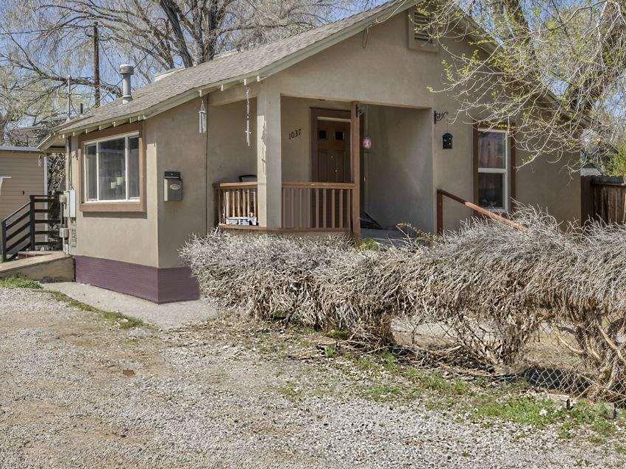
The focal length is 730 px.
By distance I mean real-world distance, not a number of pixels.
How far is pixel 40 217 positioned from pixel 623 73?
15.4 metres

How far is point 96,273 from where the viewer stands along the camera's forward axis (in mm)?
13722

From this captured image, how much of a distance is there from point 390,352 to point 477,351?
3.57 feet

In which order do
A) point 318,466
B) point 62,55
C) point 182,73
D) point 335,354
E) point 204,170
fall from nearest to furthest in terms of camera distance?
point 318,466
point 335,354
point 204,170
point 182,73
point 62,55

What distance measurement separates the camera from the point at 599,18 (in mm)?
7487

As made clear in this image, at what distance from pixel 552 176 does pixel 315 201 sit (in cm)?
496

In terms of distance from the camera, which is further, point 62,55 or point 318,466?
point 62,55

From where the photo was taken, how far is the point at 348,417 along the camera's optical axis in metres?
5.38

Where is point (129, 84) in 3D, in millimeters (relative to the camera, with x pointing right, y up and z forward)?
(-3580, 2934, 14053)

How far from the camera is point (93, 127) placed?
13036 mm

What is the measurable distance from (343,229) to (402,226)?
37.1 inches

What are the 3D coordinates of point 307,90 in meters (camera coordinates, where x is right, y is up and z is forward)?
(-0.08, 2.23, 11.19)

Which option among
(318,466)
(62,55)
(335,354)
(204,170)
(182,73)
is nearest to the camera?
(318,466)

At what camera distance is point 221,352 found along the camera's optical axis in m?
7.66

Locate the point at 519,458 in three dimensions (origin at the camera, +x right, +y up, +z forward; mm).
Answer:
(1263, -1367, 4506)

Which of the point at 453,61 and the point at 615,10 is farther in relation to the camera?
the point at 453,61

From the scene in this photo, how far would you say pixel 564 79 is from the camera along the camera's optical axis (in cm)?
1038

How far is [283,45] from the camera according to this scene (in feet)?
40.0

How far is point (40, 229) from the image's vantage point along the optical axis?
18737 millimetres

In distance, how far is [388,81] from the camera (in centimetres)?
1193

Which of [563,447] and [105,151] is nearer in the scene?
[563,447]

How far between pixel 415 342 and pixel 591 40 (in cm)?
425

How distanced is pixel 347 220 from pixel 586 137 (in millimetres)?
4027
